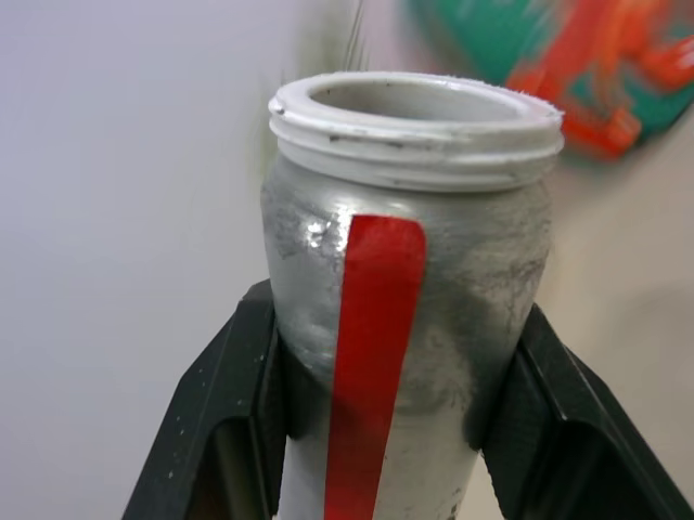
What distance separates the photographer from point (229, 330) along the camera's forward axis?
0.071m

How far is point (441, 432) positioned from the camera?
7.0cm

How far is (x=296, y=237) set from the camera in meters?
0.060

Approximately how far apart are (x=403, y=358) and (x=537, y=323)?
0.029 m

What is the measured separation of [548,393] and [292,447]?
4.6 cm

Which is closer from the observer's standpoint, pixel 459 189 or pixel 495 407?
pixel 459 189

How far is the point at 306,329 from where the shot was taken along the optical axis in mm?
63

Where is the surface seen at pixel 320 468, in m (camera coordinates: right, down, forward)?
(-0.005, 0.037, 0.075)

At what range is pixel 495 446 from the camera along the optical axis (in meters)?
0.077

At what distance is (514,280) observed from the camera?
0.061 meters

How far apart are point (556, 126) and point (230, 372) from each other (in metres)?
0.059

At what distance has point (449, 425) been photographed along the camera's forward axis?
0.070m

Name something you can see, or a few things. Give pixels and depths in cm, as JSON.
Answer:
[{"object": "lidless silvery jar", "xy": [407, 293], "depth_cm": 5.7}]

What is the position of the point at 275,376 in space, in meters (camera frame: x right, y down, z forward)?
(-0.011, 0.018, 0.068)

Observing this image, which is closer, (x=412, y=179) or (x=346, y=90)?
(x=412, y=179)

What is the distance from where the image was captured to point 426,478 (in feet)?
0.248
